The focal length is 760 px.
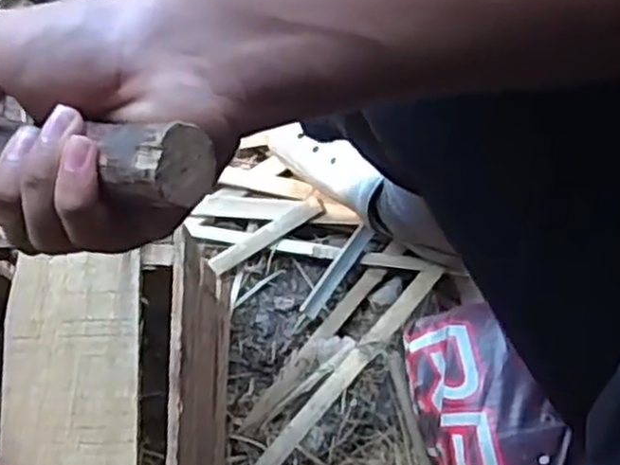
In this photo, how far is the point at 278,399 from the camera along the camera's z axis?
2.724 ft

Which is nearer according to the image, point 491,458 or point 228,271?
point 491,458

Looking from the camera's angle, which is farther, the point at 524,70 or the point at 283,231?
the point at 283,231

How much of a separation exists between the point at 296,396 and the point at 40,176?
621 mm

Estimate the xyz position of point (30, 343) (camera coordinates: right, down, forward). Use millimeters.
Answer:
(-188, 75, 494)

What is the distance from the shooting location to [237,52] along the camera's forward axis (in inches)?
9.86

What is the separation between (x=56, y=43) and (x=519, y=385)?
46.8cm

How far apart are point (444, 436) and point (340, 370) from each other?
179 mm

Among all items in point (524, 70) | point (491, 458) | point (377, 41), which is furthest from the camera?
point (491, 458)

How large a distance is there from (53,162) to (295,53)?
0.090 meters

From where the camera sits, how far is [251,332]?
33.56 inches

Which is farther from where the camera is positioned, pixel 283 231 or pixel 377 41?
pixel 283 231

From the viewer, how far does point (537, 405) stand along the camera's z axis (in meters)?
0.593

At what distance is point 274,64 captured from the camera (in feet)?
0.839

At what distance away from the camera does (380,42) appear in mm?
275

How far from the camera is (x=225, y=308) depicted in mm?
780

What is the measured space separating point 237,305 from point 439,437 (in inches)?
12.16

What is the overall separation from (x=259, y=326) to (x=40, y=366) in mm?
385

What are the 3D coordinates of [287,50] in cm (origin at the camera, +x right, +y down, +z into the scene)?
(-0.8, -6.2, 25.7)

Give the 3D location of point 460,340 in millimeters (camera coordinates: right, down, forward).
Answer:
(120, 87, 632)

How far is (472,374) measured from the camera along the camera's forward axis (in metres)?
0.620

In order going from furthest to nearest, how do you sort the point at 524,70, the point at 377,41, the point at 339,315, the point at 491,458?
the point at 339,315
the point at 491,458
the point at 524,70
the point at 377,41

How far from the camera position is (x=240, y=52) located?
0.822ft
